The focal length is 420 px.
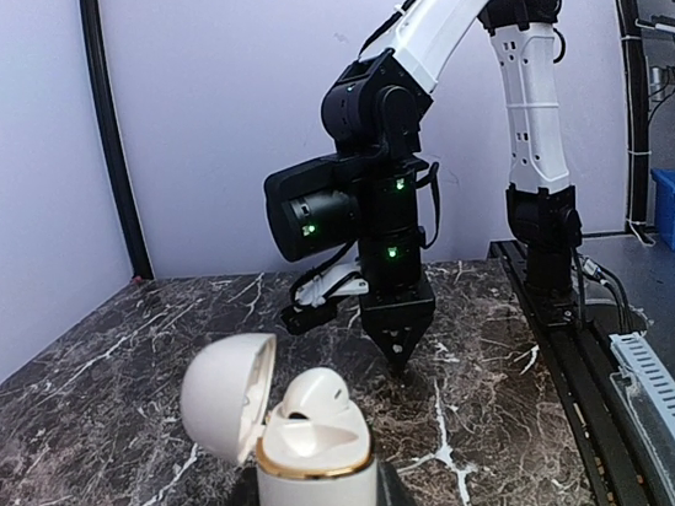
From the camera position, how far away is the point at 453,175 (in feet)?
2.33

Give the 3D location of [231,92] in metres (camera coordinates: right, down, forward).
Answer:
(-0.192, -0.297, 0.724)

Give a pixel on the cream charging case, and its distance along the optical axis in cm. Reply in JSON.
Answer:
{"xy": [312, 485], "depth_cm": 6.0}

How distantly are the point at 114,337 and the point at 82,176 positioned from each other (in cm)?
35.6

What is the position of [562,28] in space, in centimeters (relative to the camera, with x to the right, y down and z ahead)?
(39.5, -38.6, 59.0)

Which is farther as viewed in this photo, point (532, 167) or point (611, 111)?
point (611, 111)

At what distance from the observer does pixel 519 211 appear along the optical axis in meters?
0.48

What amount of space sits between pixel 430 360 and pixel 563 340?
0.15m

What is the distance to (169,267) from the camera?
880 mm

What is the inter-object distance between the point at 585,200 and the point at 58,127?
3.248 feet

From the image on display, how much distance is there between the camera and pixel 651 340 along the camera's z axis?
37.4 cm

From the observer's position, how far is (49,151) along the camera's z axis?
2.053 feet

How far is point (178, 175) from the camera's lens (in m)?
0.80

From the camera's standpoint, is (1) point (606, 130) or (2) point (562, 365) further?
(1) point (606, 130)

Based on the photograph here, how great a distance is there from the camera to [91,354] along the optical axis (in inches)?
20.57

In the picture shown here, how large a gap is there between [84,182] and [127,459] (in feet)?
1.97

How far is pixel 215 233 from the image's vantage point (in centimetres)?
82.9
